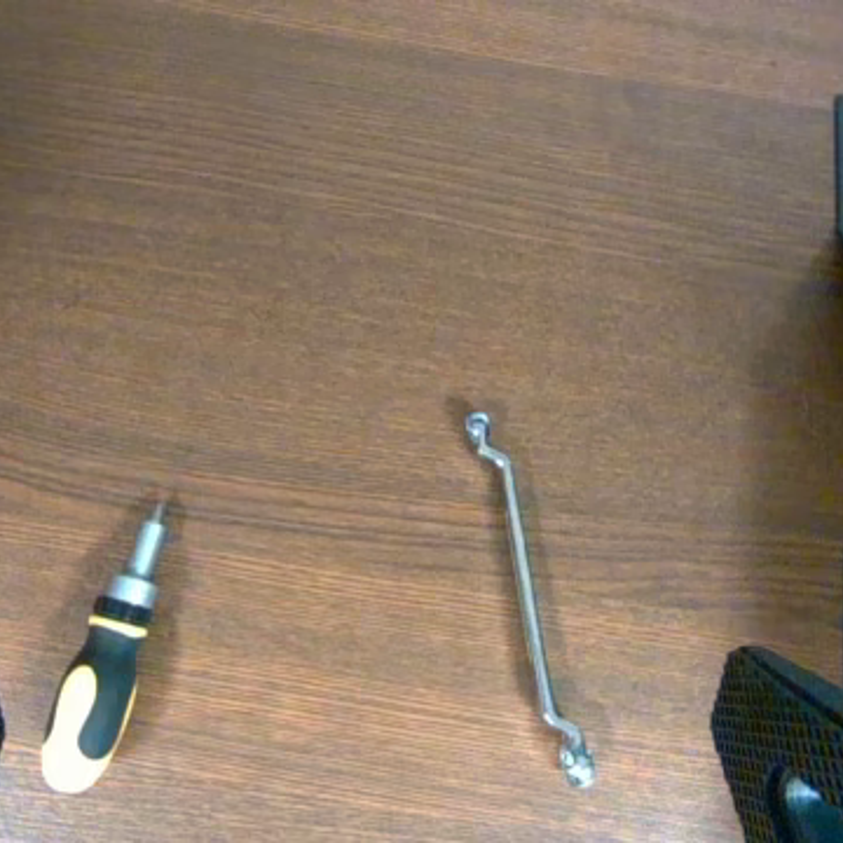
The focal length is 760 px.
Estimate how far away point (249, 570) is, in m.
0.340
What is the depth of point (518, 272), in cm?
37.9
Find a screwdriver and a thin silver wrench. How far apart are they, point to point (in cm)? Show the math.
Screwdriver: at (97, 687), depth: about 29.9 cm
Thin silver wrench: at (577, 762), depth: about 31.5 cm
Difference in the image plane: about 19.7 cm
Depth difference = 31.5 - 29.9 = 1.6 cm
Straight-line distance = sqrt(difference in the image plane^2 + depth difference^2) = sqrt(19.7^2 + 1.6^2) = 19.8 cm
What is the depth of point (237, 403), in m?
0.358
